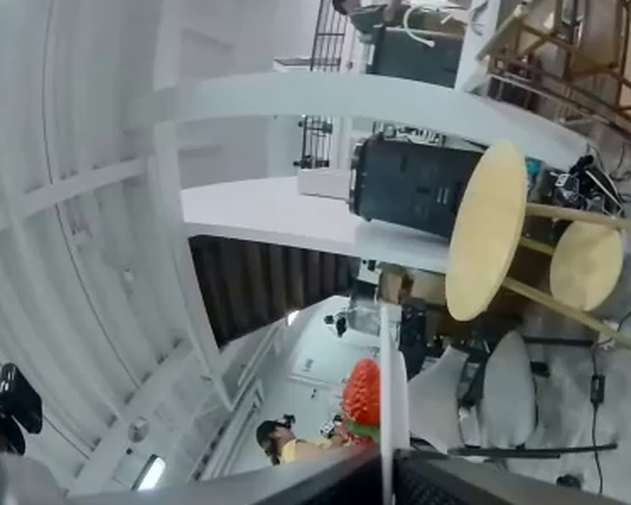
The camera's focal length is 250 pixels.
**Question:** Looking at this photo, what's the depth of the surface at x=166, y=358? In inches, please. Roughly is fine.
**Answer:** 86

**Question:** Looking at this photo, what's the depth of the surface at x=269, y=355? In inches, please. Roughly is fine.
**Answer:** 152

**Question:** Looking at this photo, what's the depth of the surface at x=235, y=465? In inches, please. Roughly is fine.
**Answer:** 101

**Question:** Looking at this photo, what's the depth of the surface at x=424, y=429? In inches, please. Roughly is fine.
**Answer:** 31

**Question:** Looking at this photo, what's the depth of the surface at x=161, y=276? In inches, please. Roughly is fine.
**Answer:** 81

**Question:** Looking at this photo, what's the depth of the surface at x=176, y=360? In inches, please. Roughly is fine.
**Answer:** 86

